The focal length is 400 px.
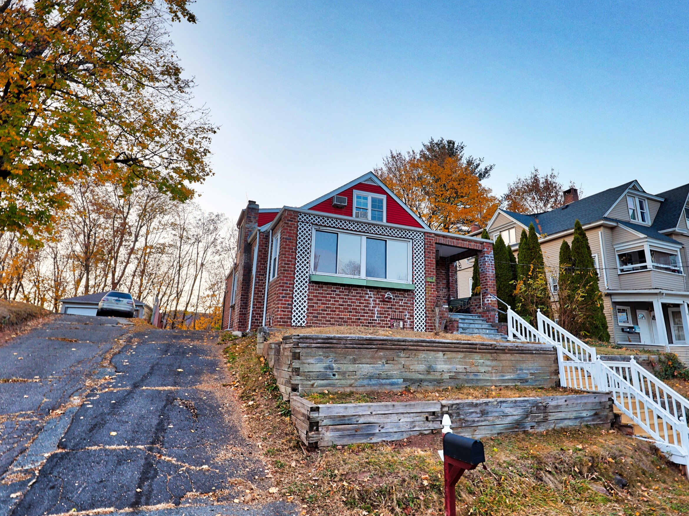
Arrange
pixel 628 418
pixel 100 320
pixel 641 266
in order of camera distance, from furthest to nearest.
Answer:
pixel 641 266 > pixel 100 320 > pixel 628 418

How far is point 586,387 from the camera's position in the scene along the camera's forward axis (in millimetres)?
8252

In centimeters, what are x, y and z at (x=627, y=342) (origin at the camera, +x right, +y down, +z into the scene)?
(1473, 441, 1946)

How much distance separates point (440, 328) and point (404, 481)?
9.14 m

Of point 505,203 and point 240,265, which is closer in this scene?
point 240,265

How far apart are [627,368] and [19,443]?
979 cm

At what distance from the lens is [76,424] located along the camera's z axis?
18.0ft

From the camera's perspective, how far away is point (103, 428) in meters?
5.41

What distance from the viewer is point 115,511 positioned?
3.61 meters

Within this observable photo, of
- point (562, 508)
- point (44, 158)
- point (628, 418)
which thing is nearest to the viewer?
point (562, 508)

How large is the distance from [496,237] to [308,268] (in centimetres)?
1405

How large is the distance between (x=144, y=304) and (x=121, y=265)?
412 cm

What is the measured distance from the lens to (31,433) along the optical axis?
5.13m

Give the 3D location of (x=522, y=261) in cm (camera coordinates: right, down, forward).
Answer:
(924, 19, 1980)

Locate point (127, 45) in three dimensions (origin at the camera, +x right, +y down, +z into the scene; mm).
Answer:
(-6773, -6696, 13028)

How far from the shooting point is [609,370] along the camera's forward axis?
24.5 feet

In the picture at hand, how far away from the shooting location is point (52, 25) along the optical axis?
1206 cm

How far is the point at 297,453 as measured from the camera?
4.98 metres

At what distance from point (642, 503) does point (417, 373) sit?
360cm

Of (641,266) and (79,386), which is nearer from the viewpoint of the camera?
(79,386)

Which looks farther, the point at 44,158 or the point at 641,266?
the point at 641,266

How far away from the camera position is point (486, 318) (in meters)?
13.7

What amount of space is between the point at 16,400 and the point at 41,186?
739 centimetres
